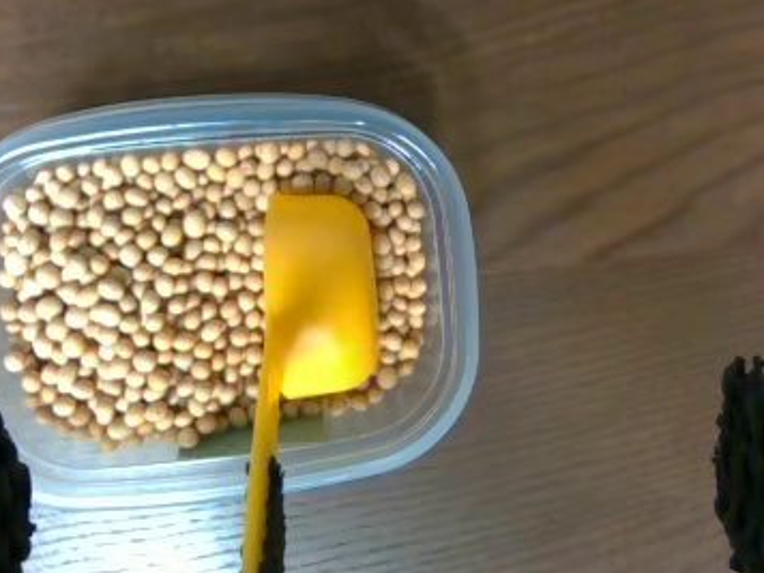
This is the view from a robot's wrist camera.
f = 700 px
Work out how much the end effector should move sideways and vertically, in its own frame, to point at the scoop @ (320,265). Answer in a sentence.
In the end effector's frame, pointing the fingers straight at the scoop @ (320,265) calls for a shift of 0.8cm left and 3.2cm down.
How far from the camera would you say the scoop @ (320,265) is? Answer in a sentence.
From where the picture was taken, the scoop @ (320,265) is about 21.0cm away.
